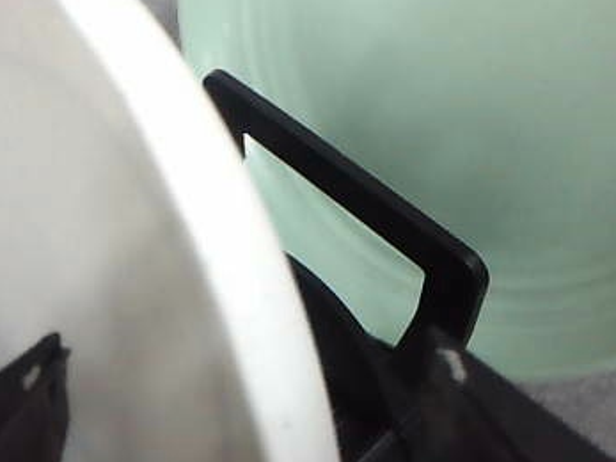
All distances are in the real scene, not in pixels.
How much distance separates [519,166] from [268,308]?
166 millimetres

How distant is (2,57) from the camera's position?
6.21 inches

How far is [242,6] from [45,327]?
15.7cm

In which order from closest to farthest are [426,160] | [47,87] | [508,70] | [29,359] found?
1. [29,359]
2. [47,87]
3. [508,70]
4. [426,160]

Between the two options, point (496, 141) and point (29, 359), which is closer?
point (29, 359)

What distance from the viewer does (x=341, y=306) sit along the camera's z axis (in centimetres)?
26.0

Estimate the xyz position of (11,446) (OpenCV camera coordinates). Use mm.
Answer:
(-36, 26, 98)

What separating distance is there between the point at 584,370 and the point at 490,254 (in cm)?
4.3

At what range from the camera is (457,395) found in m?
0.109

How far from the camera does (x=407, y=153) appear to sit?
27.0cm

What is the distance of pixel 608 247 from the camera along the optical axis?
0.224 meters

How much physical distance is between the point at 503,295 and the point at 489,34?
0.252ft

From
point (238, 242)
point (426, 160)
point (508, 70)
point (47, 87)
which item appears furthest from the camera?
point (426, 160)

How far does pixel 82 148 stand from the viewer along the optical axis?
15.0cm

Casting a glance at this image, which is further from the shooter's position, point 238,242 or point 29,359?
point 29,359

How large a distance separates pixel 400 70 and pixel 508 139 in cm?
4.6

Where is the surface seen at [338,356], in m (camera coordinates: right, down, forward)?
(0.009, 0.038, 0.254)

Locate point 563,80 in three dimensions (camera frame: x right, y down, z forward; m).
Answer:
(0.071, -0.042, 0.228)

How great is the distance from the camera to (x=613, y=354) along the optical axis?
0.217 metres

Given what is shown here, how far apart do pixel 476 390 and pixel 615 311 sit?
125mm

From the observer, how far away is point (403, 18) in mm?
261

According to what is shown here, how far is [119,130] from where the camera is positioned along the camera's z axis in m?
0.140

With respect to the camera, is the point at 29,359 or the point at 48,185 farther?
the point at 48,185
